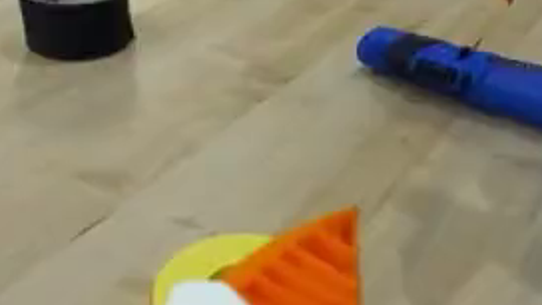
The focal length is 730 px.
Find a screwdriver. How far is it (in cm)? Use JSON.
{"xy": [485, 76], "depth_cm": 55.9}
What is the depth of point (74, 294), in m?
0.378
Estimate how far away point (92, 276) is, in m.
0.390
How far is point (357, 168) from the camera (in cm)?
50.0
